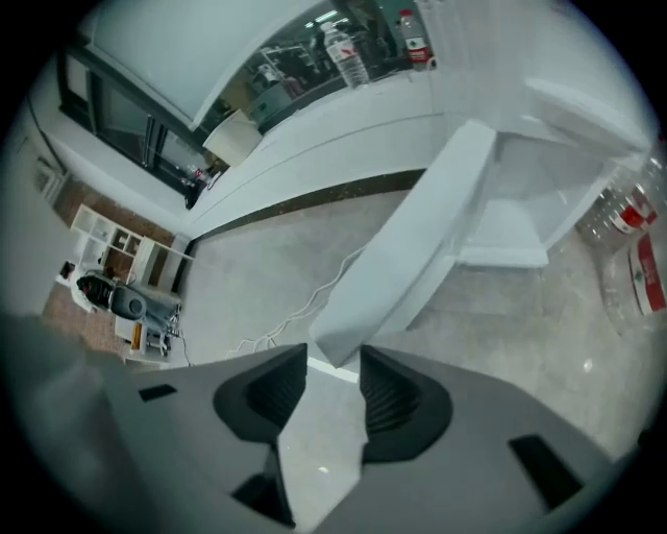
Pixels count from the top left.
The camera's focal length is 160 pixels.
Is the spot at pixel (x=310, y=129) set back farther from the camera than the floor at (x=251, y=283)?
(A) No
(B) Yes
(A) No
